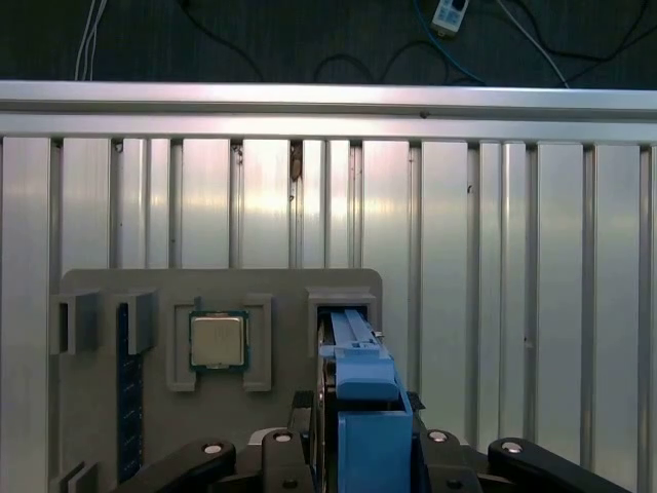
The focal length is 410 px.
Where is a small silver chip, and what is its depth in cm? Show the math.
Position in the image: (218, 333)
Endpoints: (217, 313), (217, 367)
Apparent span = 367 − 313 = 54 px
Actual span ≈ 3.3 cm
Distance = focal length × actual span ÷ apparent span = 410 × 3.3 ÷ 54 = 25.1 cm
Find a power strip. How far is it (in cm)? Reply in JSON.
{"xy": [448, 17], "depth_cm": 110.6}
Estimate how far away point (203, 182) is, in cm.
27.2
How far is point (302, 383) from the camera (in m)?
0.261
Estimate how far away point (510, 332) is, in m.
0.275
